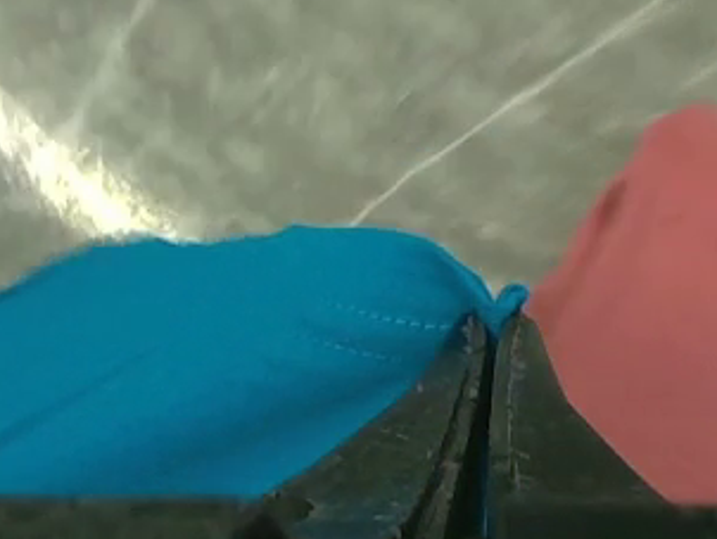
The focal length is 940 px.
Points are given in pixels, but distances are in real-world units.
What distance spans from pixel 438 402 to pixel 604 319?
0.937 feet

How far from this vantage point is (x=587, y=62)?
0.442 meters

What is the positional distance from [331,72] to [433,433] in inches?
13.98

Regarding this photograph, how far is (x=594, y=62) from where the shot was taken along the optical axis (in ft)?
1.453

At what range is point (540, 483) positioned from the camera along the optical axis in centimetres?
8.2

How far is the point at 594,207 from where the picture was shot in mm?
396

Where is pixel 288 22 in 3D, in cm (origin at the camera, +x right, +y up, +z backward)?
(-3.1, 11.4, -43.8)

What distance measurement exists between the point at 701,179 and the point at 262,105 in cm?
19.8

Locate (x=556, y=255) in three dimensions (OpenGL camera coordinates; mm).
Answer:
(92, 6, -426)

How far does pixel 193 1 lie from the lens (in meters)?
0.437

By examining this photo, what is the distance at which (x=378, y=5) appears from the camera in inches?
17.38

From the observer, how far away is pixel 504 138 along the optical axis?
43.4 centimetres

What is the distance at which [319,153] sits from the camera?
0.428 metres

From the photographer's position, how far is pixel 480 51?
44.1 centimetres

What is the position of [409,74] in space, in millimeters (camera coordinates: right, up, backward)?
(24, 91, -437)

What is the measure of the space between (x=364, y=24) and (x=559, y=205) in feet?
0.408
